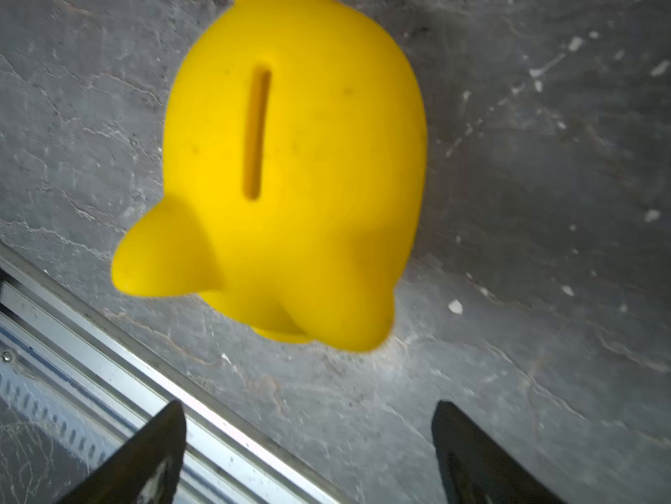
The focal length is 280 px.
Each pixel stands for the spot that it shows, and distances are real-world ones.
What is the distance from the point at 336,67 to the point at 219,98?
0.04 m

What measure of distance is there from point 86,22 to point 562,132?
0.29 meters

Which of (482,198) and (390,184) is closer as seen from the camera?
(390,184)

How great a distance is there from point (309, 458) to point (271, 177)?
20.2cm

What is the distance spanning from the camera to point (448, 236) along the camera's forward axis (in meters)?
0.17

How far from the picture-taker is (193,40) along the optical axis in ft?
0.54

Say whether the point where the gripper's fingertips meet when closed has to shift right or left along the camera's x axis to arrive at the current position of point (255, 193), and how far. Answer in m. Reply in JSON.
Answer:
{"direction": "left", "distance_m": 0.018}

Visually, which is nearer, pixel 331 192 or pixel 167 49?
pixel 331 192

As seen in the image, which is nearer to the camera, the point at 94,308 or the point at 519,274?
the point at 519,274

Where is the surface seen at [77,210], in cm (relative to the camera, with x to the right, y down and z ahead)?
(-19.3, -2.9, 19.6)

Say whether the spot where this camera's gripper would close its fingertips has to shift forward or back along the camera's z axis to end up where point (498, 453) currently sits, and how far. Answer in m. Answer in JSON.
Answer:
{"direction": "back", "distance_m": 0.026}

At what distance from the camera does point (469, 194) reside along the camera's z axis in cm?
15.9

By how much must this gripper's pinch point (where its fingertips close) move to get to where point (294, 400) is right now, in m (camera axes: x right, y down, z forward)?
(-0.023, 0.047, 0.103)

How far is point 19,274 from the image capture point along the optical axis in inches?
8.44

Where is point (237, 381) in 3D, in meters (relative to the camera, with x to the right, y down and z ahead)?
(-0.073, 0.088, 0.202)

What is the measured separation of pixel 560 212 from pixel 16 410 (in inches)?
17.73

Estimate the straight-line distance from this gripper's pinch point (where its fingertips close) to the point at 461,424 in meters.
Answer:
0.04

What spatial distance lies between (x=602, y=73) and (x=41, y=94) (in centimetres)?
33.5

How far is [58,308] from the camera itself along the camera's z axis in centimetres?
21.4

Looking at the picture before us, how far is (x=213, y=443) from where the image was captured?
0.702ft

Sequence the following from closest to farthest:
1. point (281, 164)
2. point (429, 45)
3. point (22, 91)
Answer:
point (281, 164) < point (429, 45) < point (22, 91)

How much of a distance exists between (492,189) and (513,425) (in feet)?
0.44

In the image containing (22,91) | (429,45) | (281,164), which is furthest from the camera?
(22,91)

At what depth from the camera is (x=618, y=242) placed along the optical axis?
0.507 ft

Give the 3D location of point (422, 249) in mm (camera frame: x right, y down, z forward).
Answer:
(49, -1, 168)

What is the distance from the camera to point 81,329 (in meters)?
0.21

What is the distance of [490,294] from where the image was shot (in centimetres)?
16.7
